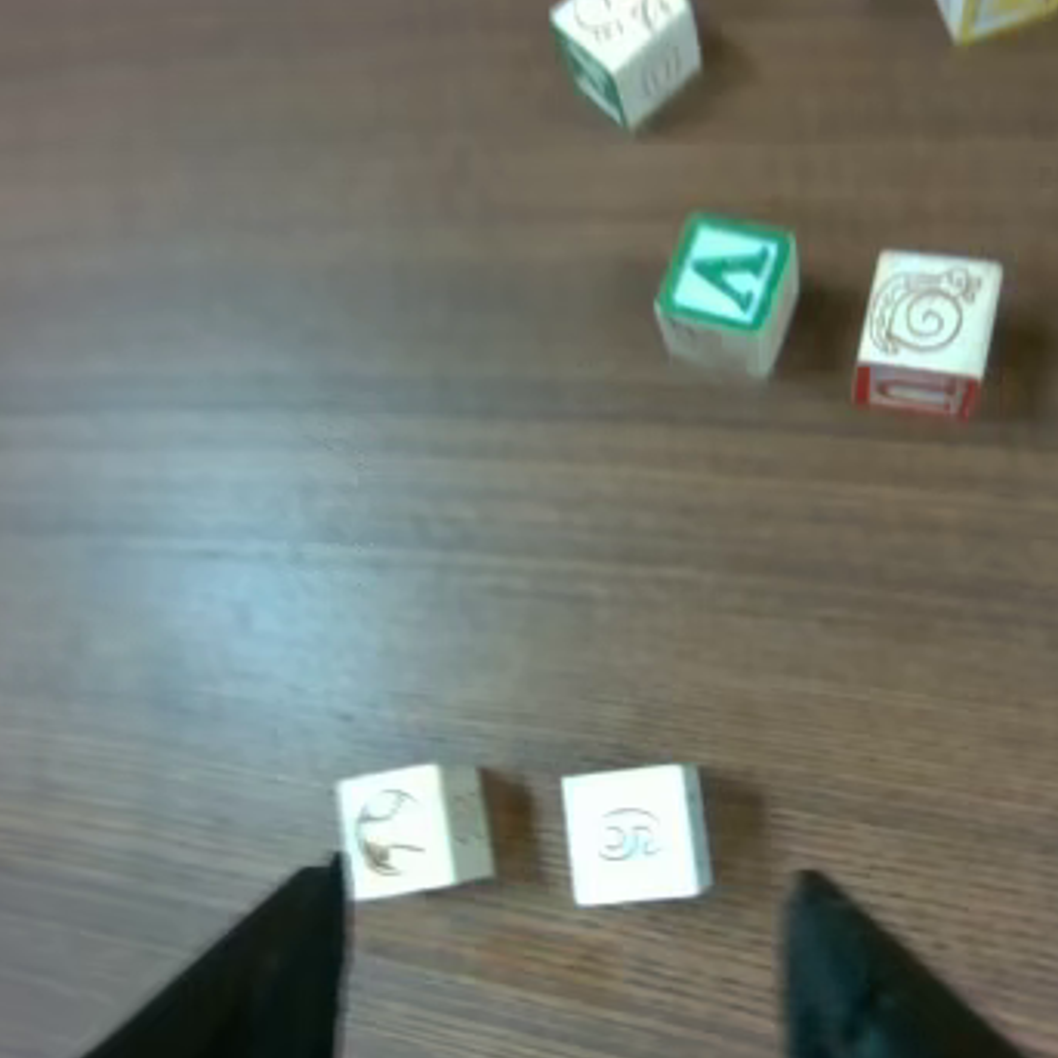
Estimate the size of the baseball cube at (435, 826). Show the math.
Physical size ≈ 3.8 cm
Edges: (343, 841), (486, 818)
Apparent size = √((486 − 343)² + (841 − 818)²) = 145 px
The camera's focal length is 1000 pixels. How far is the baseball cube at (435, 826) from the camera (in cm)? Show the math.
Depth = focal length × physical size ÷ apparent size = 1000 × 3.8 ÷ 145 = 26.2 cm
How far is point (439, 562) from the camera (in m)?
0.297
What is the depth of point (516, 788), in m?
0.276
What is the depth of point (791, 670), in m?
0.264
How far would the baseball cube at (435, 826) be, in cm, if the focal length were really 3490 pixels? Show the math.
Depth = focal length × physical size ÷ apparent size = 3490 × 3.8 ÷ 145 = 91.5 cm
